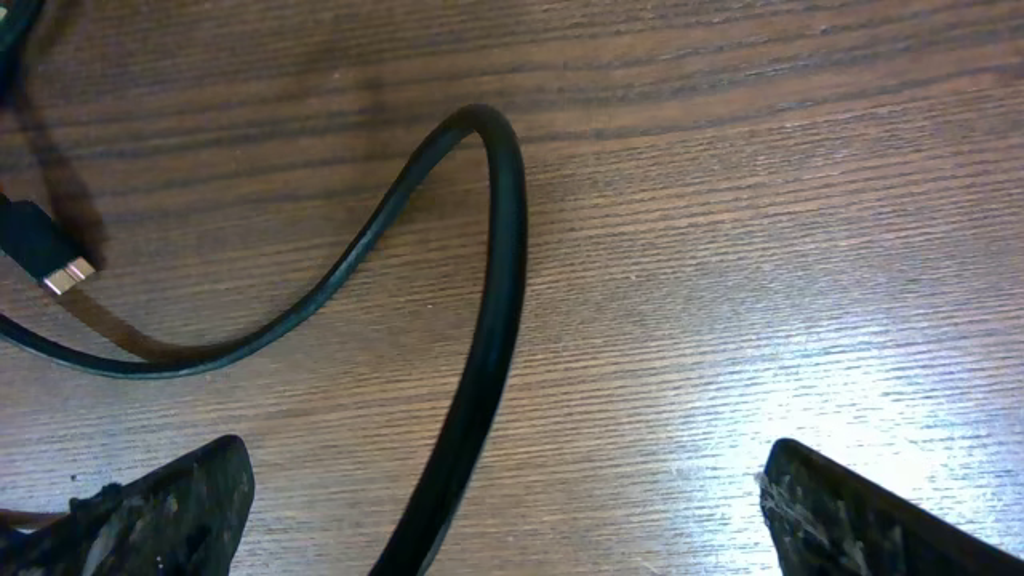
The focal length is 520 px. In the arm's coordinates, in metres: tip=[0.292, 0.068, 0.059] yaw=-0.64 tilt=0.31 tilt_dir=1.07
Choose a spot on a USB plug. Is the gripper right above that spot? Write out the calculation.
USB plug: at (37, 245)
Spot straight below the gripper: (518, 370)
Gap right in the picture: about -0.149 m
Gap up in the picture: about 0.039 m
Picture right, in the arm's axes = (cos(yaw), sin(yaw)) = (cos(-0.64), sin(-0.64)) = (0.802, -0.597)
Picture up, in the arm's axes = (-sin(yaw), cos(yaw)) = (0.597, 0.802)
Move = gap right * picture right + gap up * picture up = -0.149 * (0.802, -0.597) + 0.039 * (0.597, 0.802) = (-0.096, 0.120) m
Target = tip + move = (0.292, 0.068) + (-0.096, 0.120) = (0.196, 0.188) m
Length of the move = sqrt((-0.096)^2 + 0.120^2) = 0.154 m
Lined up (within 0.02 m)? 0.154 >= 0.02, so no
